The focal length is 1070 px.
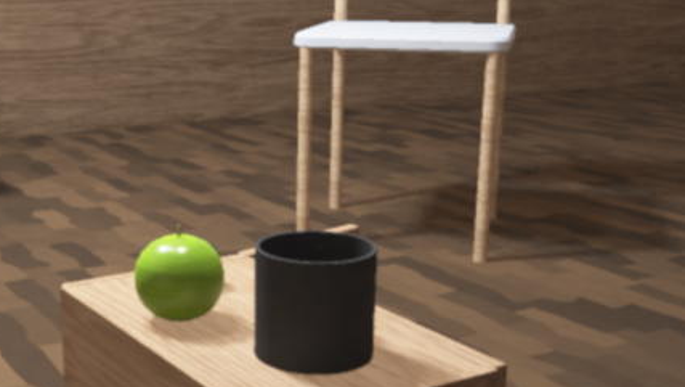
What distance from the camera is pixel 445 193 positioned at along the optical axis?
9.501 ft

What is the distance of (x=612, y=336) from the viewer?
1859mm

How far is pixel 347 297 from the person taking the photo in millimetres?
761

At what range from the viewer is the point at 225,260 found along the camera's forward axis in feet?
3.413

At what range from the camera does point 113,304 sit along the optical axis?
0.902 meters

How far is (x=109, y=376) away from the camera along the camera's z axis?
2.870 feet

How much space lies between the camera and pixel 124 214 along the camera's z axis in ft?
8.465

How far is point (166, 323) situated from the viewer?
86.0 cm
